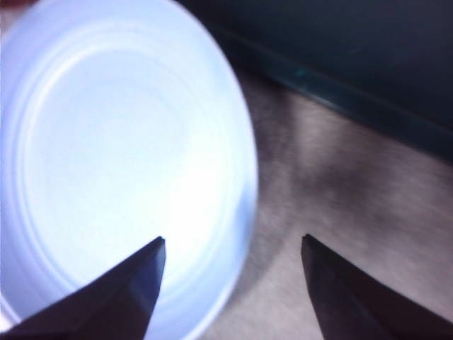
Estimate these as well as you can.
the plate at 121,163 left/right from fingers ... 2.6 inches to the left.
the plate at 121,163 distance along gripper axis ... 3.0 inches.
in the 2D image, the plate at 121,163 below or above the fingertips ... Above.
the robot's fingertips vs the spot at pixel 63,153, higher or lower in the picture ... Lower.
